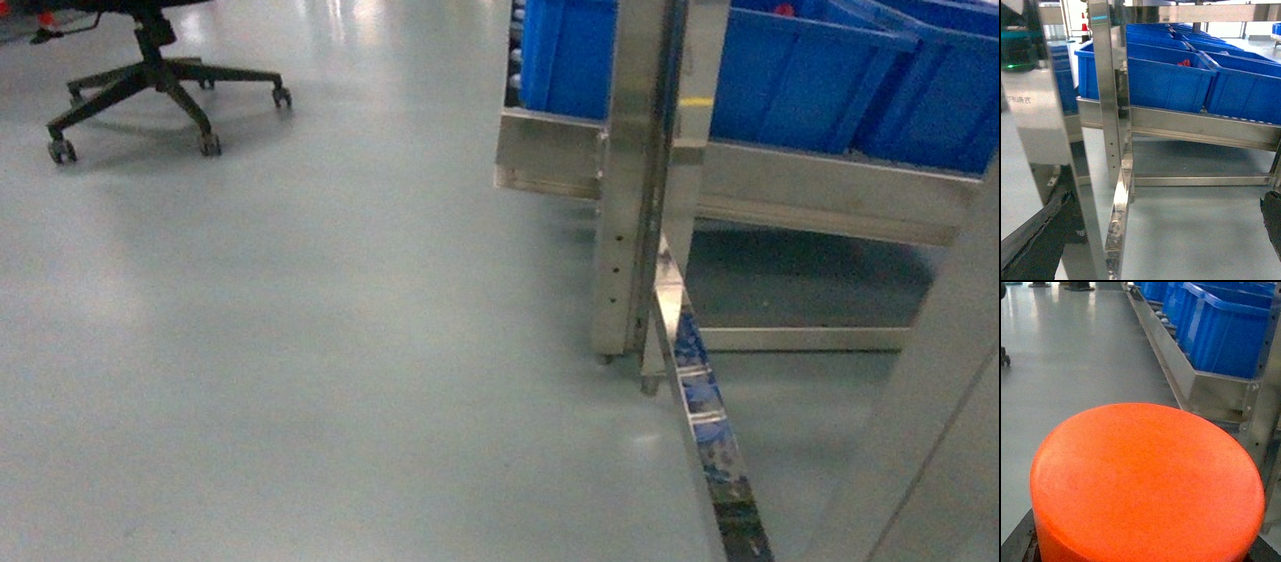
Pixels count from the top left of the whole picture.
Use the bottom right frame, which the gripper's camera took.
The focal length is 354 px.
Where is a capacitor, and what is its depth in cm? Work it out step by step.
Position in the image: (1147, 504)
Edges: (1035, 524), (1261, 524)
Size in pixels = 1261 - 1035 = 226 px
True size: about 4.1 cm
Depth = focal length * true size / size in pixels = 354 * 4.1 / 226 = 6.4 cm
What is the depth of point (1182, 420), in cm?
7.5
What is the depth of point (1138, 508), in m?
0.06
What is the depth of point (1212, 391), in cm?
79.9
